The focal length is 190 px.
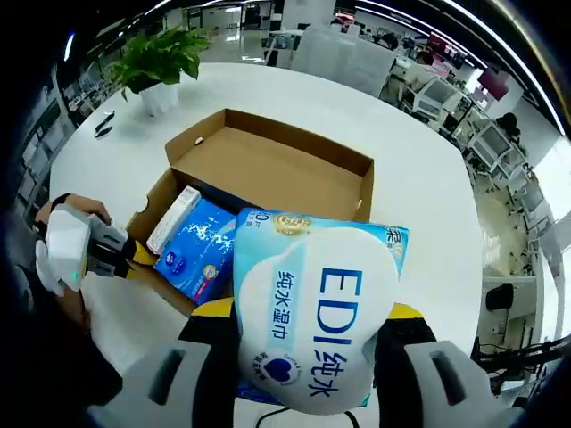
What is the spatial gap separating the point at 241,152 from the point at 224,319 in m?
0.270

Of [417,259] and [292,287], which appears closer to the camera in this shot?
[292,287]

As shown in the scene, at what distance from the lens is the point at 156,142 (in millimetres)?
389

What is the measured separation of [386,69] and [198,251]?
952 millimetres

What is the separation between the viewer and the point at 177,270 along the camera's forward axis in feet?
0.671

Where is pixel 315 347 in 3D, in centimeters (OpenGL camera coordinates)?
(0.8, -6.0, -7.2)

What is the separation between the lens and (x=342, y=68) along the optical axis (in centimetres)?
65.4

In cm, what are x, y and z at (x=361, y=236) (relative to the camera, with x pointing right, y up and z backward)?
(2.9, -0.8, -8.0)

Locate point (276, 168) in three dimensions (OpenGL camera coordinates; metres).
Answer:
(-0.032, 0.076, -0.280)

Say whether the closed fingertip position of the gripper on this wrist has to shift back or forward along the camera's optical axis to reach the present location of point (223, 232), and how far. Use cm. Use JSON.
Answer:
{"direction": "forward", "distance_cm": 11.2}

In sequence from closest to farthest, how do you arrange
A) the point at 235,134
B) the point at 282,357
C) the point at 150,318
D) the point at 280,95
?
the point at 282,357, the point at 150,318, the point at 235,134, the point at 280,95

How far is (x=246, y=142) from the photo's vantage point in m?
0.307

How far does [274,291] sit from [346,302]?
32 mm

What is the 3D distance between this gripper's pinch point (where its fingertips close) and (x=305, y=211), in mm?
129

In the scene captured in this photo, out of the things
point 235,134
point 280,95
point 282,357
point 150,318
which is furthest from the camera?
point 280,95

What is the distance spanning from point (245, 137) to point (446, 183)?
587 millimetres

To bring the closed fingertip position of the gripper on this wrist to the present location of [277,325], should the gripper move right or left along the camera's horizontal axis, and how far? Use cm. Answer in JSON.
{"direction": "left", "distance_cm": 2.0}

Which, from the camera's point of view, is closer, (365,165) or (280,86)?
(365,165)

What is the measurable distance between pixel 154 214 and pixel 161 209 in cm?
1.4

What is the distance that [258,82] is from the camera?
58.7 cm

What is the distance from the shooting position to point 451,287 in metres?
0.300

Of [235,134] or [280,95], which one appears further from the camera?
[280,95]

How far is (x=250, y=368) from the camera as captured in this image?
7.3 centimetres

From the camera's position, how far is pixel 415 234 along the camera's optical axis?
349 mm

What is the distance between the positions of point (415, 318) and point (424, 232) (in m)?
0.365

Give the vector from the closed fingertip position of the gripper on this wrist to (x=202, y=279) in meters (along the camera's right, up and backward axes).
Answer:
(-0.131, -0.023, -0.081)

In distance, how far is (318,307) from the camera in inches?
2.98
